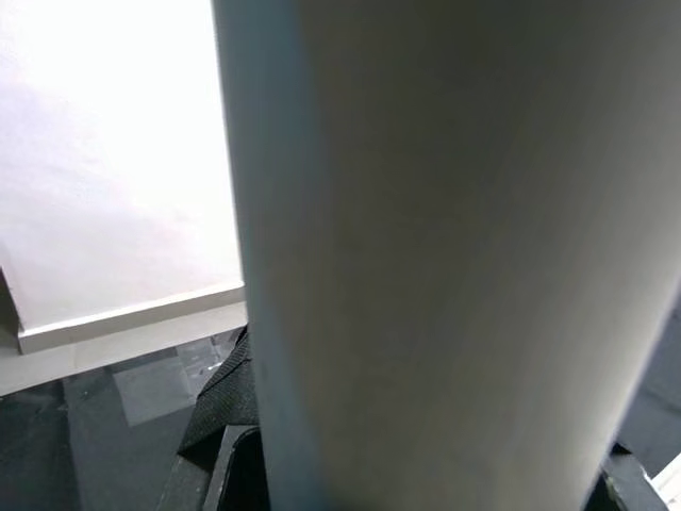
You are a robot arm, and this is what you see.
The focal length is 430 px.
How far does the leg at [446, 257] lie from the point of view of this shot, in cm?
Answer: 5.3 cm
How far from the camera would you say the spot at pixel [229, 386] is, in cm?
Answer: 7.9 cm
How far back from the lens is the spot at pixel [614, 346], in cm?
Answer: 7.3 cm
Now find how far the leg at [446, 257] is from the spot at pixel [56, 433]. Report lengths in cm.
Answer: 29.5 cm
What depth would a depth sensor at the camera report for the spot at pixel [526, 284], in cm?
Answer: 6.0 cm
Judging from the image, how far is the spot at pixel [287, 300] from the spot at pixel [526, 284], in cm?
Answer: 3.4 cm
